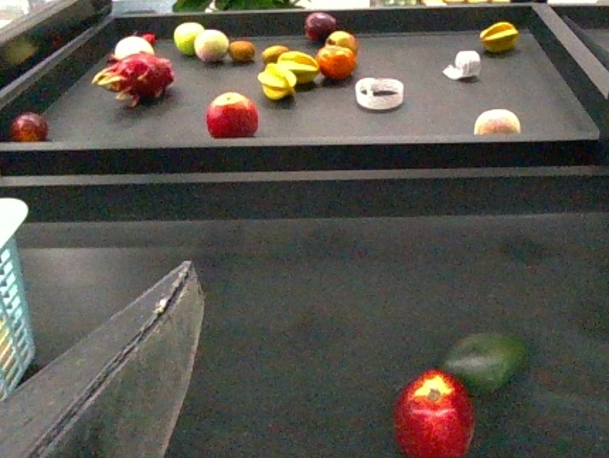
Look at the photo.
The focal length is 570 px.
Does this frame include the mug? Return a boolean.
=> False
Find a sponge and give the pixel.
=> No sponge in view.
